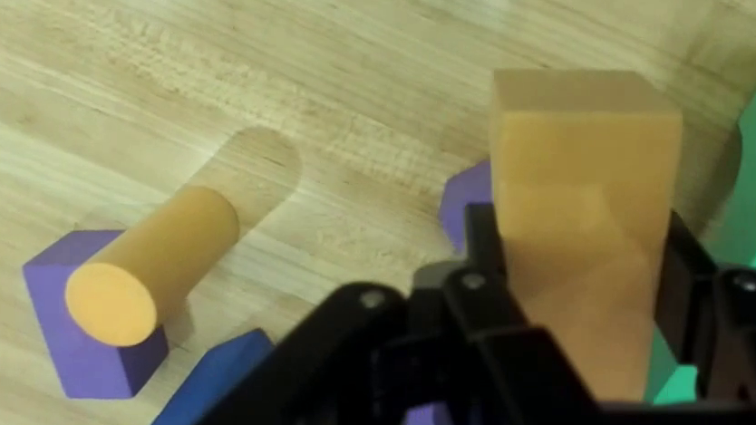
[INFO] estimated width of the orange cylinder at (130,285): 3.7 centimeters
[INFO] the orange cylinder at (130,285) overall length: 8.4 centimeters
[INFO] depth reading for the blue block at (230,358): 33.2 centimeters
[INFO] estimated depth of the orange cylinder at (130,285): 25.7 centimeters
